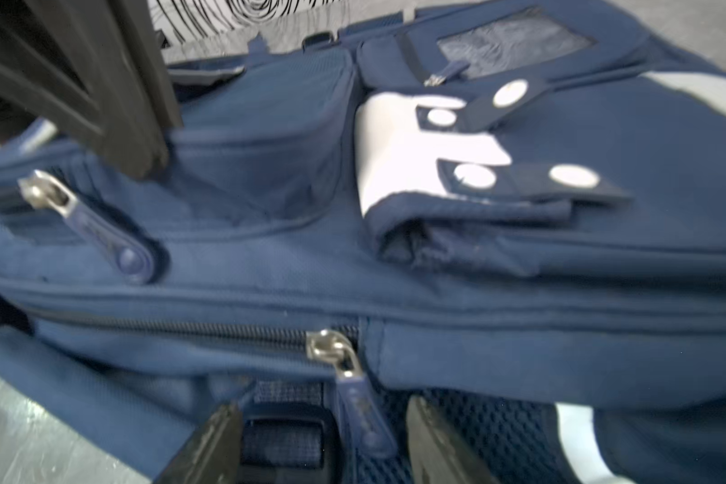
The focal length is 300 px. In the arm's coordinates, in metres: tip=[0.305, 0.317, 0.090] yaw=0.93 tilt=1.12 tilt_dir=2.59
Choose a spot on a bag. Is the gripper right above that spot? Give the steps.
Bag: at (509, 290)
Where the gripper would land: (322, 416)
Gap right in the picture ~ 0.060 m
Gap up in the picture ~ 0.026 m
Picture right, in the arm's axes = (cos(yaw), sin(yaw)) = (cos(0.93), sin(0.93)) = (0.598, 0.802)
Picture up, in the arm's axes = (-sin(yaw), cos(yaw)) = (-0.802, 0.598)
Move = gap right * picture right + gap up * picture up = 0.060 * (0.598, 0.802) + 0.026 * (-0.802, 0.598) = (0.015, 0.064) m
New position = tip + move = (0.305, 0.317) + (0.015, 0.064) = (0.320, 0.381) m
Length of the move = sqrt(0.015**2 + 0.064**2) = 0.066 m
Lined up (within 0.02 m)? 0.066 >= 0.02, so no
